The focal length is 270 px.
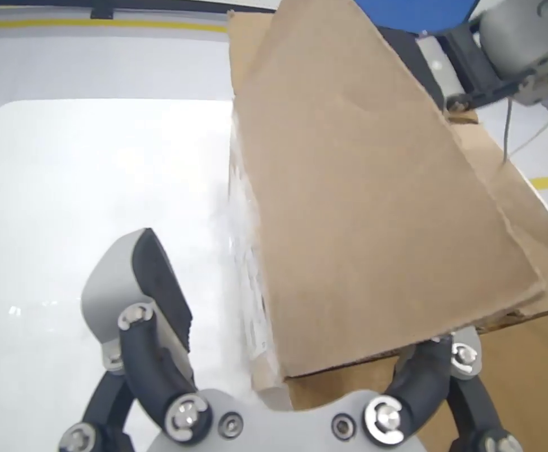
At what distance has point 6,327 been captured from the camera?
10.05 inches

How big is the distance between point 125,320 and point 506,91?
0.598ft

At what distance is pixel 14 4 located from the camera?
65.29 inches

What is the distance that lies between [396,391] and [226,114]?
49.1 cm

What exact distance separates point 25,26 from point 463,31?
8.026ft

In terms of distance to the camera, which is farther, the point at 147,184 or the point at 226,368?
the point at 147,184

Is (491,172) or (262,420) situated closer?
(262,420)

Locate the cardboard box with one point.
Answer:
(252, 255)

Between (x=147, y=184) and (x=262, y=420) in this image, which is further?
(x=147, y=184)

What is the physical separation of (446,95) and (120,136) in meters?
0.429

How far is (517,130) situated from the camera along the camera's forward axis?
2050 mm

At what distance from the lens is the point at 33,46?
151.3 centimetres

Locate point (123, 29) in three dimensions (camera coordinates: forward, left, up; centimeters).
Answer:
(175.7, 97.9, 127.1)

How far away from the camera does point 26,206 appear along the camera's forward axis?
327 mm

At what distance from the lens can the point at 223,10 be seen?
1921mm

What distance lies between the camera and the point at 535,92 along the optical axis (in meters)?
0.125

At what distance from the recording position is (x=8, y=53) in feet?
4.732

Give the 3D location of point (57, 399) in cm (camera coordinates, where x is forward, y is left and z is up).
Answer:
(23.2, 19.6, -15.6)
